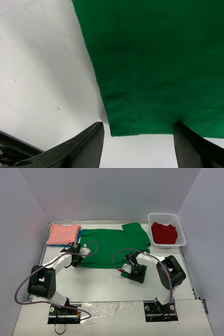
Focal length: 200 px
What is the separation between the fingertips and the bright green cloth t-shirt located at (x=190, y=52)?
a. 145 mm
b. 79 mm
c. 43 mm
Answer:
b
